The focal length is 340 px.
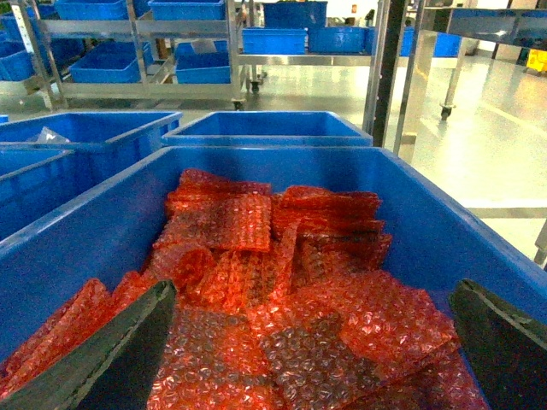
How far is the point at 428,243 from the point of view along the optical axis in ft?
1.08

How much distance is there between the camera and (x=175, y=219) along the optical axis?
453 mm

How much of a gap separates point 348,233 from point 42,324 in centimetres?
33.4

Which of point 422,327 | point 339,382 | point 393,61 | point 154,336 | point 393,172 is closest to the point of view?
point 154,336

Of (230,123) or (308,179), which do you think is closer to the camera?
(308,179)

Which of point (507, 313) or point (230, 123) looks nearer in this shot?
point (507, 313)

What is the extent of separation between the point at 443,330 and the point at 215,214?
0.30 meters

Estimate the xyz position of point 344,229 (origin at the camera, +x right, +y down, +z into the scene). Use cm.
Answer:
(8.4, 2.2, 44.8)

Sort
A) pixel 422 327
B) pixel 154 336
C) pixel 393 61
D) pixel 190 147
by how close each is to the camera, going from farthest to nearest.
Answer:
pixel 393 61
pixel 190 147
pixel 422 327
pixel 154 336

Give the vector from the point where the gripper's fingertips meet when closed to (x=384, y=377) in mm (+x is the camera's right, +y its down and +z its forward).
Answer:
(60, 85, 122)

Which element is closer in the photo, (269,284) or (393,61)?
(269,284)

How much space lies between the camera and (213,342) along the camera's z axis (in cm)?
25.2

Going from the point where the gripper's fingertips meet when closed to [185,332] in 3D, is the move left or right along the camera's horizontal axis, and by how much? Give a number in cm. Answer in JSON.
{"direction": "left", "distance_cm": 7.8}

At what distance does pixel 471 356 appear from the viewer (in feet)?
0.30

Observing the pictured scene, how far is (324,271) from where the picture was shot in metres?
0.39

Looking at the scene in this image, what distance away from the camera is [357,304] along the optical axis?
272 mm

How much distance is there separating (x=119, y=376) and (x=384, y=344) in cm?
21.1

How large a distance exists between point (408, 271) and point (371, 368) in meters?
0.17

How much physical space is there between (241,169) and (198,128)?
268 millimetres

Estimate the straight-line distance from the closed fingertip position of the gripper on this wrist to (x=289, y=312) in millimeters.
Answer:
190

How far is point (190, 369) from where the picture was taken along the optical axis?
22.5cm

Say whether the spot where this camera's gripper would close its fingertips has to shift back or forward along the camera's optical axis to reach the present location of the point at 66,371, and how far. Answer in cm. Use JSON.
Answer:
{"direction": "back", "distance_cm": 3.8}

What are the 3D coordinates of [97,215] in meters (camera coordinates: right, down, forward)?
(-0.172, 0.003, 0.322)

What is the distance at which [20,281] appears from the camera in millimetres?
233

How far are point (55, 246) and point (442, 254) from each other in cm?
32.1

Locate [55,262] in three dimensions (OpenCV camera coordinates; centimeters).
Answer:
(-17.5, 3.9, 26.5)

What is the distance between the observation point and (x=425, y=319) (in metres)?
0.25
